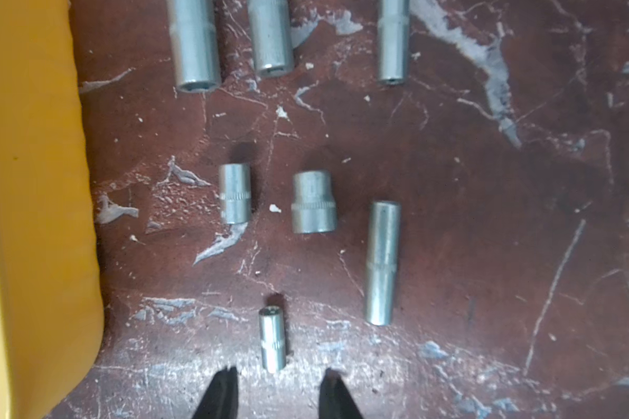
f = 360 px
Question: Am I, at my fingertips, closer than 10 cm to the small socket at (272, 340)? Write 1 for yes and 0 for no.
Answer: 1

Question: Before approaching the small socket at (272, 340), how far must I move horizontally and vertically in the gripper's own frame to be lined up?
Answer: left by 0.2 cm, then down by 3.9 cm

